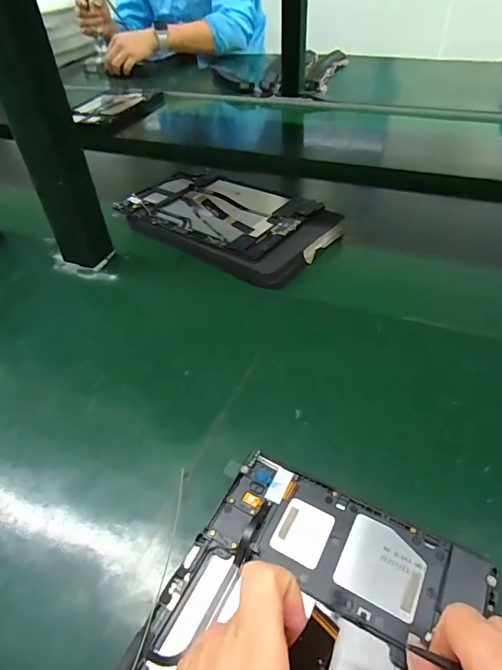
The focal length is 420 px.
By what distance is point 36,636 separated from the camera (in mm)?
238

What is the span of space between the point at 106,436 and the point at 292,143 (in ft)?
3.064

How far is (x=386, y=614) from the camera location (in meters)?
0.212

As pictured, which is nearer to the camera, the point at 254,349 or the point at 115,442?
the point at 115,442

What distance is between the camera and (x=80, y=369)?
384 mm

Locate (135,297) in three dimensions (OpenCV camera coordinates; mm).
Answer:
(-125, -41, 459)

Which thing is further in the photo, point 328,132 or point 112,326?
point 328,132

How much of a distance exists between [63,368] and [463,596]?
1.123 feet

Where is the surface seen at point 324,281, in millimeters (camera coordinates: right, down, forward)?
(83, -60, 474)

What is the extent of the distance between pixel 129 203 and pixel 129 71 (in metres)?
0.823

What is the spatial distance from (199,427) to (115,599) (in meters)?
0.123

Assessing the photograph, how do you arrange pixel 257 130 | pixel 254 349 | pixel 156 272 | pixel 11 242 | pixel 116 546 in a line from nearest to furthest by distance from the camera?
pixel 116 546 → pixel 254 349 → pixel 156 272 → pixel 11 242 → pixel 257 130

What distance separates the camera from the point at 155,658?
0.681ft

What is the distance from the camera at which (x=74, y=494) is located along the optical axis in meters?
0.295

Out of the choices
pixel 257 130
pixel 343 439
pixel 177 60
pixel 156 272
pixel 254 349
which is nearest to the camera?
pixel 343 439

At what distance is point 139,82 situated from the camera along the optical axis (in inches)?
48.95

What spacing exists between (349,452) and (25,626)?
22.5 centimetres

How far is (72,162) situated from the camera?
418mm

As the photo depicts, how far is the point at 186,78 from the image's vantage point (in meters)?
1.333

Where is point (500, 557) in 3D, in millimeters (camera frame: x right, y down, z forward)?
(147, 131, 250)

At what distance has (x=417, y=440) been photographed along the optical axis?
1.008 feet

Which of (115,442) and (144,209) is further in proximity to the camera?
(144,209)

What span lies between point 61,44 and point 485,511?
71.27 inches
